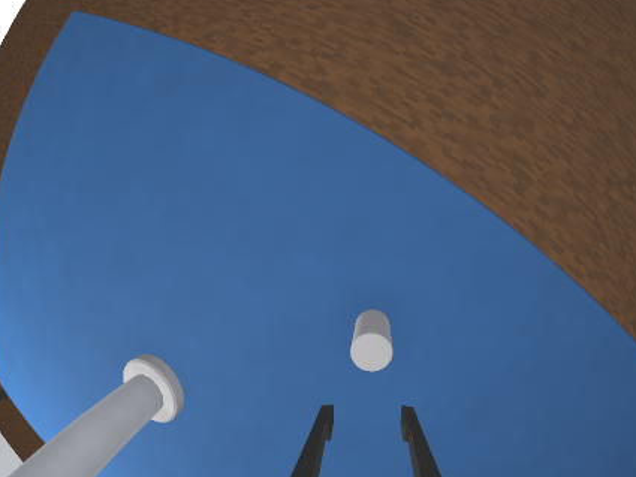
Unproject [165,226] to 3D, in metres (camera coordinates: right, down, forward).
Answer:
(-0.170, -0.017, 0.325)

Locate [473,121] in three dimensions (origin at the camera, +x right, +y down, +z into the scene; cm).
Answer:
(58.5, -47.6, 107.4)

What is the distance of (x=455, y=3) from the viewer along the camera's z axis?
1.05m

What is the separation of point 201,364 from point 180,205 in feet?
0.58

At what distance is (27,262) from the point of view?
0.39 meters

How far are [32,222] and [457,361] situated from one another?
2.137ft

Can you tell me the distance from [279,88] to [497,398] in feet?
1.31

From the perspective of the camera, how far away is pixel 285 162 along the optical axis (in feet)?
0.97

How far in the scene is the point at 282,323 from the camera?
1.002 feet

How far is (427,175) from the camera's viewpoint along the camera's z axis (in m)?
0.27

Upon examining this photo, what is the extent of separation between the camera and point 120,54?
13.17 inches

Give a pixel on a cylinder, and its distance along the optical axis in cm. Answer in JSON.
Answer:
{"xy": [371, 341], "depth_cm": 22.3}

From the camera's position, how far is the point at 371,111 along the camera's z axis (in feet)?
3.76

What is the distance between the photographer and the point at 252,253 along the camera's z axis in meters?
0.31
